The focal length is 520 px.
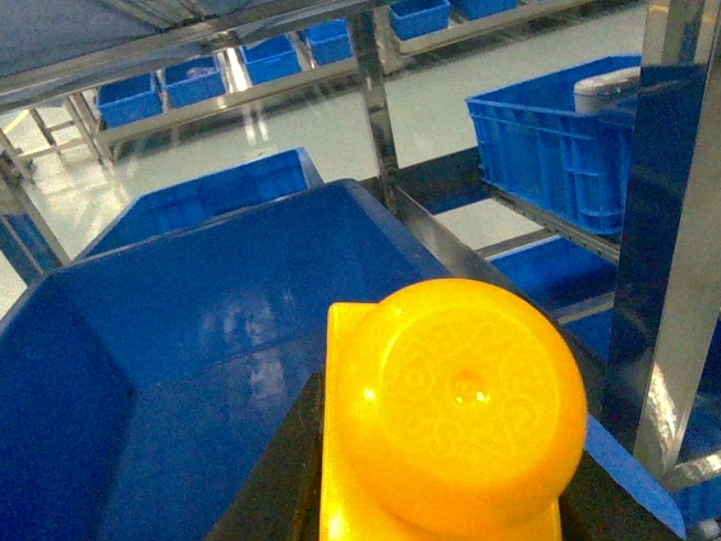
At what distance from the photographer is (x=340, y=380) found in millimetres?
66

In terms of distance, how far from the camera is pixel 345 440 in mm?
63

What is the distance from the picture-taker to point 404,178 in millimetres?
1032

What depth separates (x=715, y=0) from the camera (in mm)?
184

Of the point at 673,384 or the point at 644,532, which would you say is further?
the point at 673,384

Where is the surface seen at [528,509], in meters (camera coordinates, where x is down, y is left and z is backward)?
(0.028, -0.020, -0.061)

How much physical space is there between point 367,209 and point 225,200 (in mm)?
596

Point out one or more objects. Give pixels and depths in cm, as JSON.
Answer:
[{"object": "yellow block", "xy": [451, 432], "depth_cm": 6.0}]

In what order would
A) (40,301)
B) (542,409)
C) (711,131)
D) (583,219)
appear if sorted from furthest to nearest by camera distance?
(583,219), (40,301), (711,131), (542,409)

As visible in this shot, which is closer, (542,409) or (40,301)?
(542,409)

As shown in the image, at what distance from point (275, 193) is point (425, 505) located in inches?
38.37

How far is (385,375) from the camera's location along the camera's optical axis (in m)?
0.062

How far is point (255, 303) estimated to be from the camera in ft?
1.953

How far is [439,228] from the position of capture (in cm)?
74.6

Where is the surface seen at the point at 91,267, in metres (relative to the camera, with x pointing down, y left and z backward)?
(-0.003, 0.284, -0.544)

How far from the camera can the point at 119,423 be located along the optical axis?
54.3 centimetres

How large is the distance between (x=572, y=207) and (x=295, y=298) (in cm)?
40.8

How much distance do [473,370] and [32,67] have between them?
15.77 inches
